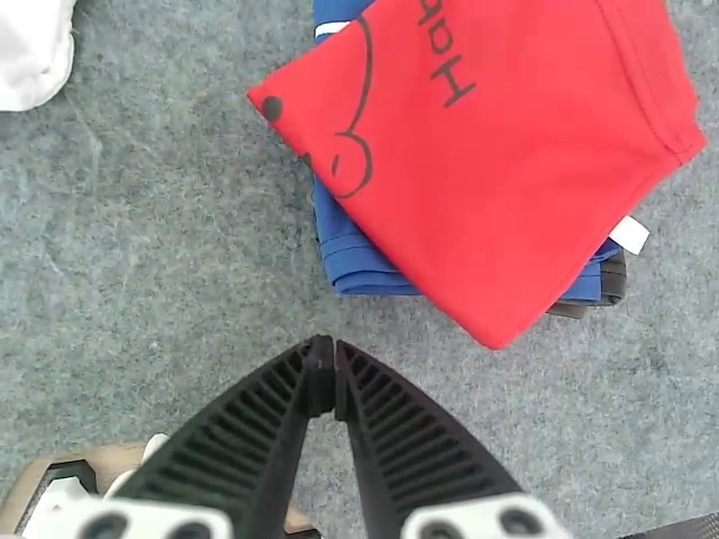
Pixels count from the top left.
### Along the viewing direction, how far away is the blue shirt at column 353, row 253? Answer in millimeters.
207 mm.

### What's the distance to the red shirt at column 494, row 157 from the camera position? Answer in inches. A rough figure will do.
9 in.

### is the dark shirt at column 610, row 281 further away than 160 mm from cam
Yes.

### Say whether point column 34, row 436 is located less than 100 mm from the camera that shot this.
No.

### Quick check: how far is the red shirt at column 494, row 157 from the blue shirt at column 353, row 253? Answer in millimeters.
75 mm.

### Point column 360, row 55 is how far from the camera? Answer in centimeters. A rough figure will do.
20 cm.

